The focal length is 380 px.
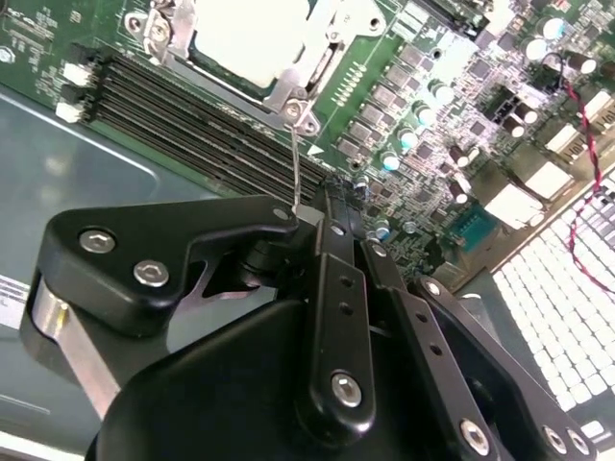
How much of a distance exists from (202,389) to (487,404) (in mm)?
69

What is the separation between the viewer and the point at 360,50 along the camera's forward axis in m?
0.17

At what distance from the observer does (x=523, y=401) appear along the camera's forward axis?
0.272ft

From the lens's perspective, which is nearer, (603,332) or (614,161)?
(603,332)

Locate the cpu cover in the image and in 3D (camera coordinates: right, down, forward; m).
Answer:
[322,62], at (0.008, -0.076, 0.174)

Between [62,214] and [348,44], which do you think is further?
[348,44]

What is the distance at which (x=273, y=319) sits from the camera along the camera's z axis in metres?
0.08

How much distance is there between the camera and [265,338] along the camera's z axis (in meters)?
0.07

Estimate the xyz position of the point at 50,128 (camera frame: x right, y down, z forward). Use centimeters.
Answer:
(-13.2, -5.2, 19.4)

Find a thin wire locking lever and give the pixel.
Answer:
[295, 163]

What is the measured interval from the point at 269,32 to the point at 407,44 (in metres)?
0.06

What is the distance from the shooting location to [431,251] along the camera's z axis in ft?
0.74

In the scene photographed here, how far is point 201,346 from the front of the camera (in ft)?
0.22

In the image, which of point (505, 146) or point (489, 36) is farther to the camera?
point (505, 146)

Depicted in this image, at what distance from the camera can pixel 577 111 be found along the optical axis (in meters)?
0.17

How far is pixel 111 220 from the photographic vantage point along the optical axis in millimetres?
79

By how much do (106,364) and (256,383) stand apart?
25 millimetres

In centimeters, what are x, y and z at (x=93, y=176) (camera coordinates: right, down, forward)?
(-11.3, -2.8, 20.1)

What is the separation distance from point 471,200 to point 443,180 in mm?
21
